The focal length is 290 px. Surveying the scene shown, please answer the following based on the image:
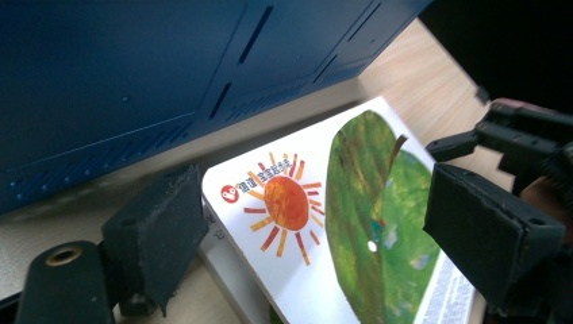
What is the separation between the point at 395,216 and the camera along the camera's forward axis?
0.16m

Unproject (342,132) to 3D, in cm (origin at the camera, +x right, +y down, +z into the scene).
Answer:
(3.3, -1.7, 17.3)

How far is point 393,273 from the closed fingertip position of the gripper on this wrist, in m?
0.07

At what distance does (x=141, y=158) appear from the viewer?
123mm

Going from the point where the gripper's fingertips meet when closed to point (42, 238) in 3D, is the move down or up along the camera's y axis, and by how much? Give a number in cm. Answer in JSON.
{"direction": "down", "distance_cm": 1.8}

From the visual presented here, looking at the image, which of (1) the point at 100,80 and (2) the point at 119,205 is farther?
(2) the point at 119,205

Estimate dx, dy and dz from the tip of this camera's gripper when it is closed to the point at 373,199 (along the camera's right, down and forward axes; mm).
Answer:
(38, 13, 48)

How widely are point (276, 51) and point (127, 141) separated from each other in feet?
0.22

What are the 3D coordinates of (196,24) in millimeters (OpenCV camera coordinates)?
(-24, -37, 79)

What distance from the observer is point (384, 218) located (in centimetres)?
15.8

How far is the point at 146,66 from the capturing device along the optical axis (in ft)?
0.26

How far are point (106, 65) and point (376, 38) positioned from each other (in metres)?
0.17

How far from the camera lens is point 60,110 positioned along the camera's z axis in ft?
0.24

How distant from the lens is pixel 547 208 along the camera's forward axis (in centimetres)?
20.1

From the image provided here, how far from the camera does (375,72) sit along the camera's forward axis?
0.898 ft

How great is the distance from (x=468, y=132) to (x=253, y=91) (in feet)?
0.64

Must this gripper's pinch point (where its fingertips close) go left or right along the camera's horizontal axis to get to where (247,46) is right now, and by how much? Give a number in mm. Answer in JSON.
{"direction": "left", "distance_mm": 23}

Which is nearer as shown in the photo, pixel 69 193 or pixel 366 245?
pixel 69 193

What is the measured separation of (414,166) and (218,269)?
0.472ft

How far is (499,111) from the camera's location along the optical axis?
0.23 m

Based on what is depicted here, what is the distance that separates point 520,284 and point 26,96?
0.379 ft

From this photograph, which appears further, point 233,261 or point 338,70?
point 338,70

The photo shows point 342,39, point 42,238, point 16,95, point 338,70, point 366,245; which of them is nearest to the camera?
point 16,95

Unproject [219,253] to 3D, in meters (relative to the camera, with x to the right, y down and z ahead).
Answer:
(-0.027, 0.036, 0.118)

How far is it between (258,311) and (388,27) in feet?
0.61

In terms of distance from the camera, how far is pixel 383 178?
173 millimetres

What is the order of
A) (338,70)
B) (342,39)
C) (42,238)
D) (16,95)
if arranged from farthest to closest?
(338,70) > (342,39) > (42,238) > (16,95)
